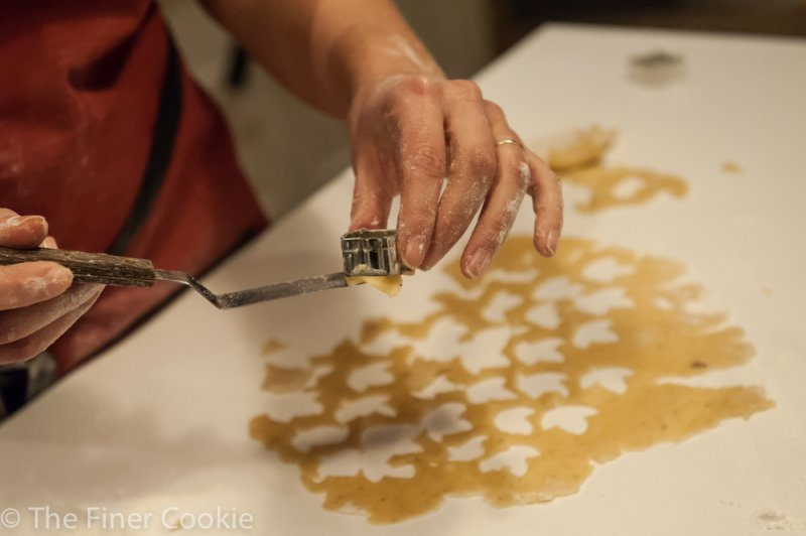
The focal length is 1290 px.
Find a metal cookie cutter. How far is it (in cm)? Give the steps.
Location: (372, 253)
Edges: (342, 246), (413, 270)
Apparent size = √((413 − 342)² + (270 − 246)²) = 75 px
True size ≈ 4.0 cm
Depth = focal length × true size ÷ apparent size = 1290 × 4.0 ÷ 75 = 68.8 cm
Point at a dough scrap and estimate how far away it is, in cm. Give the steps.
Location: (451, 421)
Edges: (278, 453), (737, 328)
Apparent size = √((737 − 278)² + (453 − 328)²) = 476 px
True size ≈ 27.2 cm
Depth = focal length × true size ÷ apparent size = 1290 × 27.2 ÷ 476 = 73.7 cm
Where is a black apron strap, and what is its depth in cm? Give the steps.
Location: (155, 153)
Edges: (123, 254), (175, 46)
Apparent size = √((175 − 123)² + (254 − 46)²) = 214 px
True size ≈ 14.3 cm
Depth = focal length × true size ÷ apparent size = 1290 × 14.3 ÷ 214 = 86.2 cm
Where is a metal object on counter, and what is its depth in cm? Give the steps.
Location: (657, 69)
Edges: (630, 70), (684, 67)
Apparent size = √((684 − 630)² + (70 − 67)²) = 54 px
True size ≈ 4.4 cm
Depth = focal length × true size ÷ apparent size = 1290 × 4.4 ÷ 54 = 105.1 cm
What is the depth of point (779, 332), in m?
0.749
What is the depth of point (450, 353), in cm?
78.7
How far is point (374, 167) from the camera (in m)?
0.778
